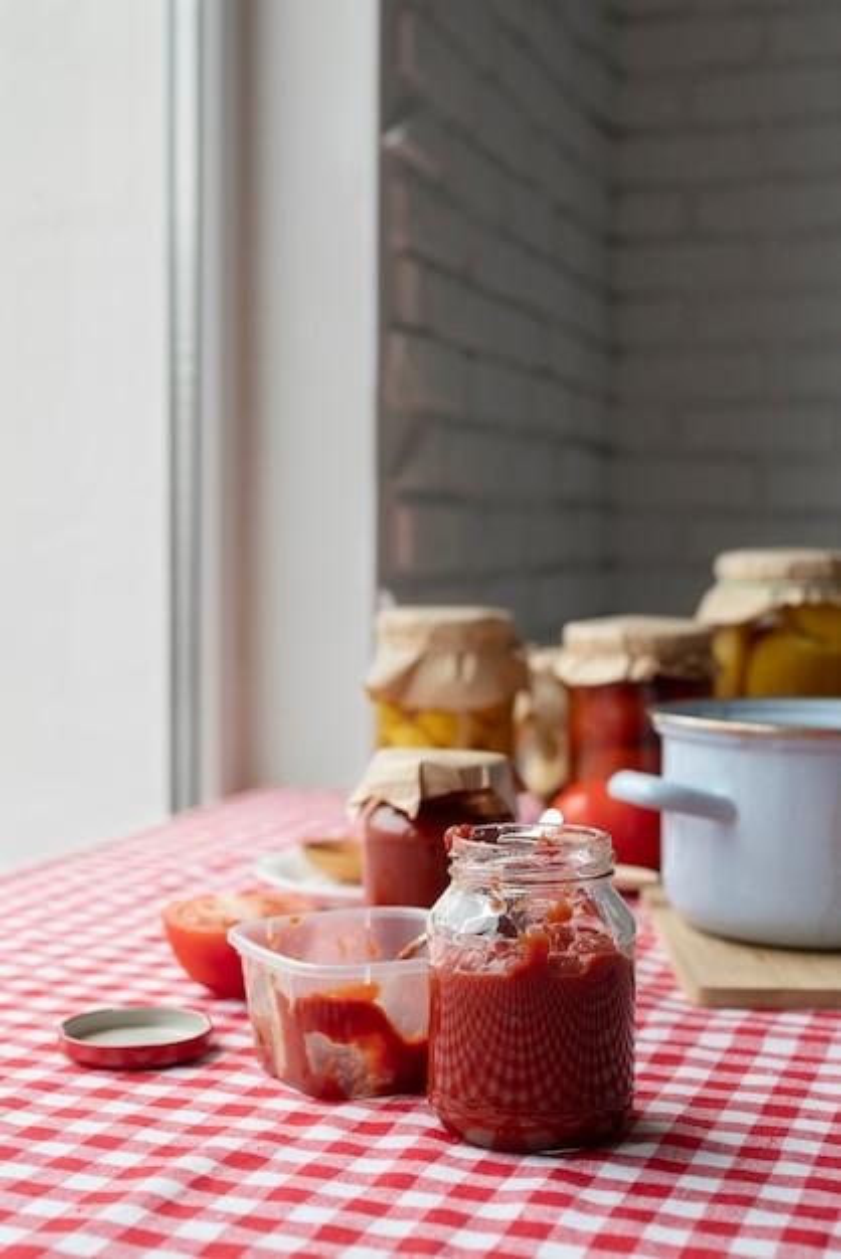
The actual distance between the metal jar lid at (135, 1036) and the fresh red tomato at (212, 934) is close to 0.08 meters.
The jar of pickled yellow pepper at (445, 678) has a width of 0.10 meters.
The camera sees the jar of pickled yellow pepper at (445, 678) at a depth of 1.61 meters.
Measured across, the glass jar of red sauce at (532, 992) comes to 0.08 meters.
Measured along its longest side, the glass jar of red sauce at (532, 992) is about 0.13 meters.
